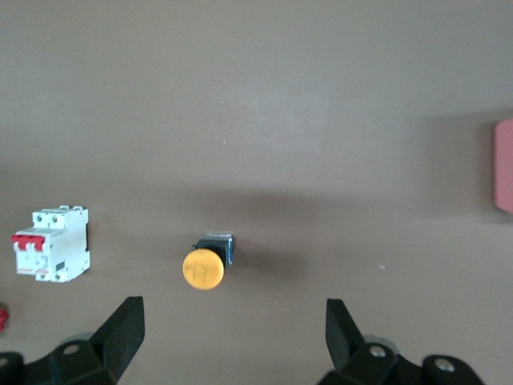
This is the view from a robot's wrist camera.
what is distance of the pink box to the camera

32.3 centimetres

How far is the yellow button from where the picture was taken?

29.0 centimetres

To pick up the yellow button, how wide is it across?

3.9 centimetres

